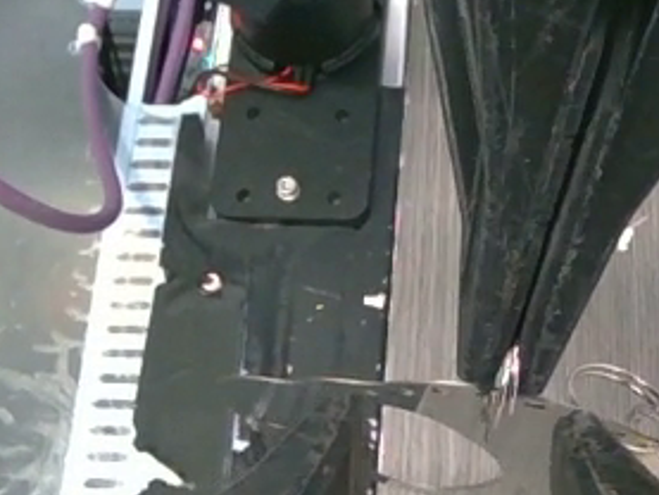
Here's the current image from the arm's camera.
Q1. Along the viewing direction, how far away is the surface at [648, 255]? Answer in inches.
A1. Around 16.9 in

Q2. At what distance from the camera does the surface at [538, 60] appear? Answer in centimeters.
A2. Around 13.3 cm

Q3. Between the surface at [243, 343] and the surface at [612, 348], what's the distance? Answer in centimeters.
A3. Around 15.5 cm

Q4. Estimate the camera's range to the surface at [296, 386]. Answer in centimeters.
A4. Around 43.5 cm

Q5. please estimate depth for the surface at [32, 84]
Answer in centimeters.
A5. Around 50.9 cm

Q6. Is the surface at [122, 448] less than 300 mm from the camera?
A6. Nope

